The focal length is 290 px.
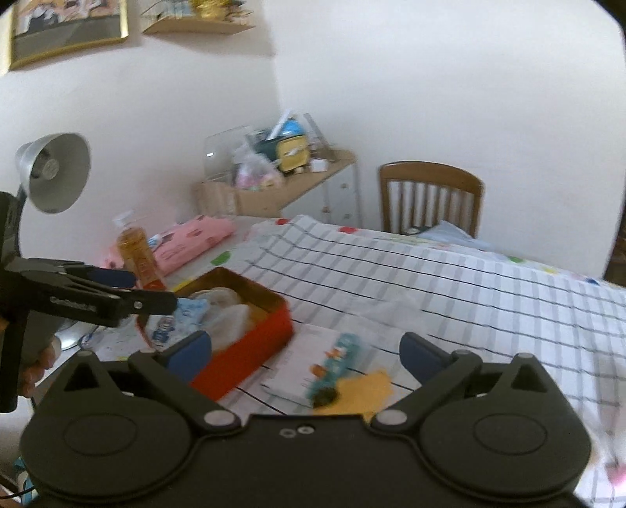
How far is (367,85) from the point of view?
1.01 m

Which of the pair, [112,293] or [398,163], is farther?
[398,163]

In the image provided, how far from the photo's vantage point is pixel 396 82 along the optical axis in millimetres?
946

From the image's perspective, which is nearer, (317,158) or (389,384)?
(389,384)

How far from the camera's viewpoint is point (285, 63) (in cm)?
110.2

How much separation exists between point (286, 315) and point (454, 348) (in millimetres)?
231

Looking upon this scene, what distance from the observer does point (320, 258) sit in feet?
1.91

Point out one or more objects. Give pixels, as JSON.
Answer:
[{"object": "desk lamp", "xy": [55, 176]}]

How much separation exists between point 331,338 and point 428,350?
0.28 meters

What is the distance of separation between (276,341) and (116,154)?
0.72m

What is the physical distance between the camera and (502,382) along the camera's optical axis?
0.207 ft

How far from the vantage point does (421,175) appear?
3.381 ft

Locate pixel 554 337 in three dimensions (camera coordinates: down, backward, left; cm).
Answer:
(10.4, -30.4, -36.2)

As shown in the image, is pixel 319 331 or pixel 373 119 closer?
pixel 319 331

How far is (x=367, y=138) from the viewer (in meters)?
1.14

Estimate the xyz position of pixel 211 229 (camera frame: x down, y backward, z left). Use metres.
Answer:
(-0.100, -0.733, 0.251)

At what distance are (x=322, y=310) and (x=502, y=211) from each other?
3.261 ft

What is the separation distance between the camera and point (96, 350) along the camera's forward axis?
0.42 m
